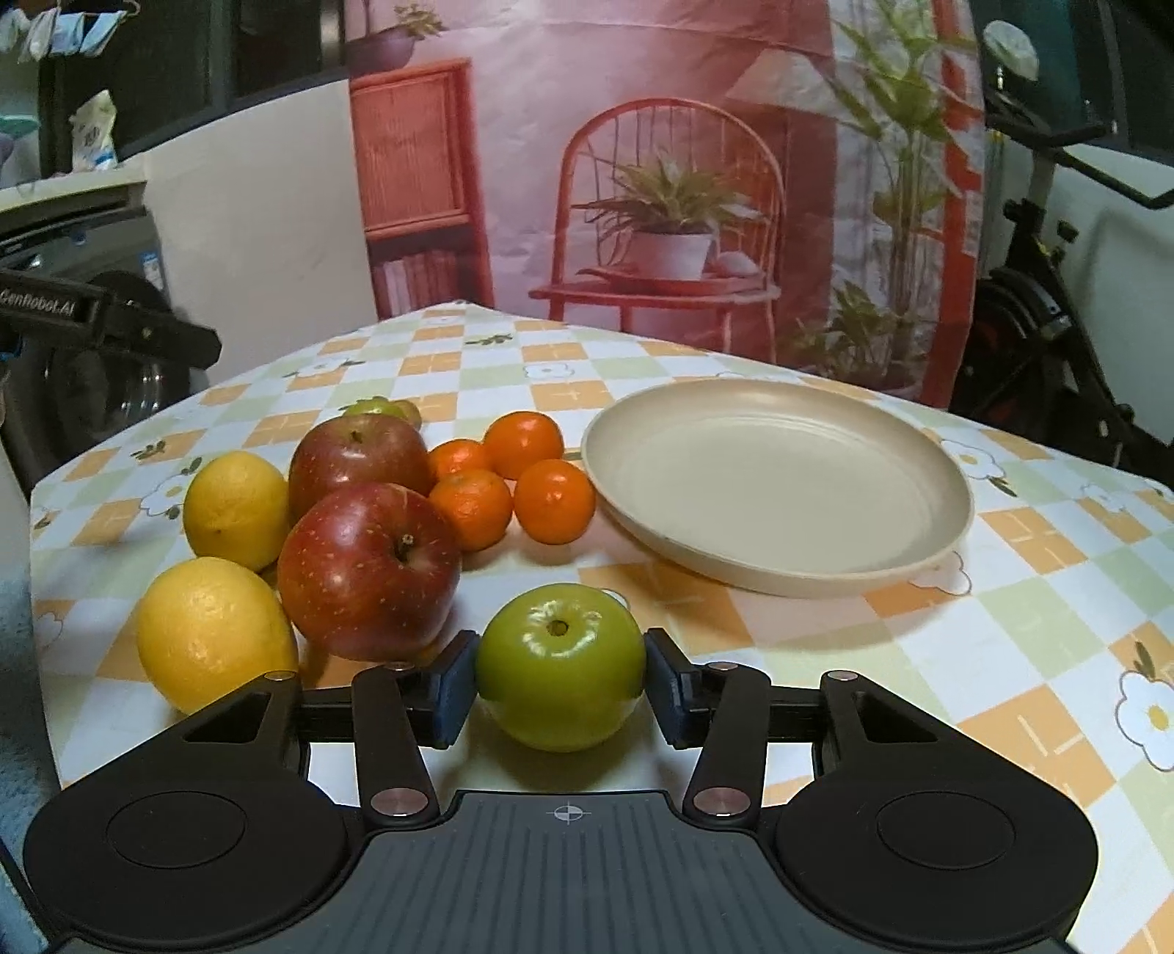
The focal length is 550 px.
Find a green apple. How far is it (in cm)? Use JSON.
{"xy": [562, 665], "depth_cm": 11.9}
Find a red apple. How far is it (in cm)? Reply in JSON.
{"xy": [367, 569], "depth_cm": 15.9}
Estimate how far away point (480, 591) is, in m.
0.22
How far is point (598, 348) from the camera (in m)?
0.48
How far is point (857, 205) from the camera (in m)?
0.81
